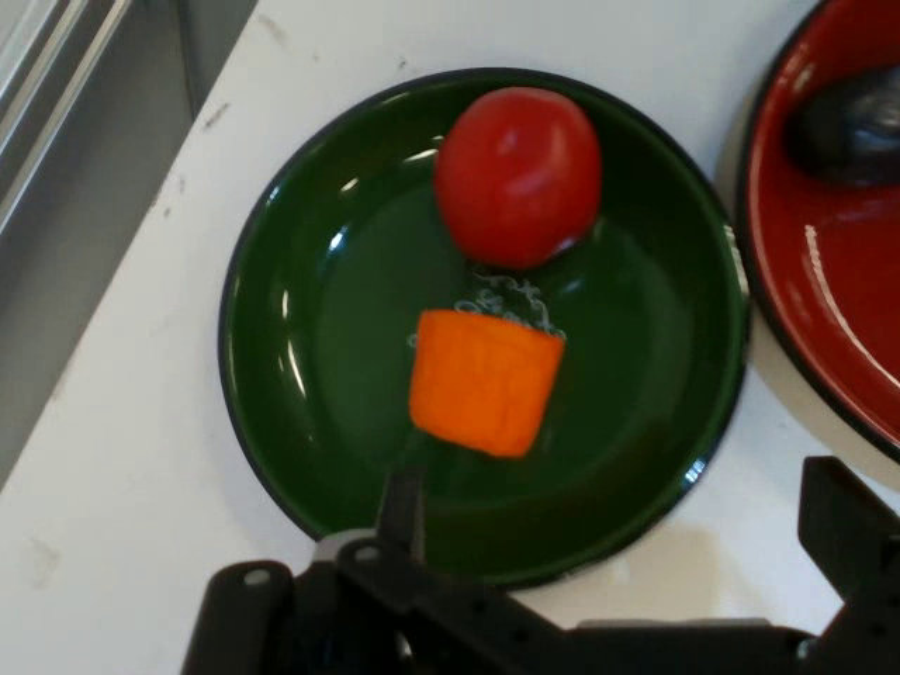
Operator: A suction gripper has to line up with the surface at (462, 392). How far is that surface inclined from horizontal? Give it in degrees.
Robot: 13 degrees
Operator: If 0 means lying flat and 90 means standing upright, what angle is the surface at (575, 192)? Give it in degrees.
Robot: 57 degrees
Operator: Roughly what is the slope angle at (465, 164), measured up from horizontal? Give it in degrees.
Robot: 29 degrees
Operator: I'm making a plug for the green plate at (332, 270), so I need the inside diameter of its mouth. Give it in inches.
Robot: 8 in
